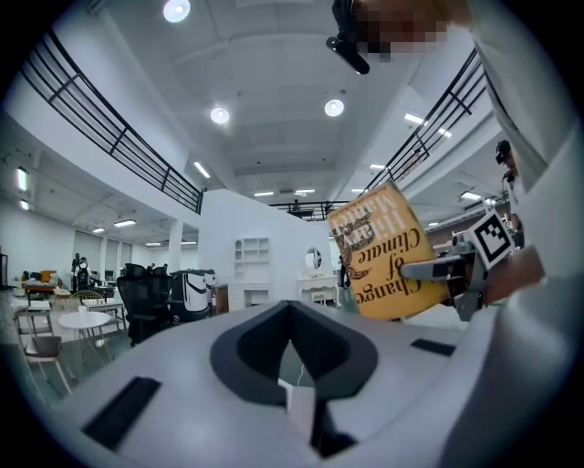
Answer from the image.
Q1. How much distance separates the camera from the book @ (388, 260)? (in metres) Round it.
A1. About 0.21 metres.

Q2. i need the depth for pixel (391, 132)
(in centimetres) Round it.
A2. I'd say 382 centimetres.

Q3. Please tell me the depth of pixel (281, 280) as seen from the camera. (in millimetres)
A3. Around 3331 millimetres.

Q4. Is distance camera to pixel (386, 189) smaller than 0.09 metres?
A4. no

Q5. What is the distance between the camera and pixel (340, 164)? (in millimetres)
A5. Roughly 5707 millimetres.

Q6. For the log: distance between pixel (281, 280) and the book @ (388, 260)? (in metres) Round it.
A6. It comes to 3.33 metres.

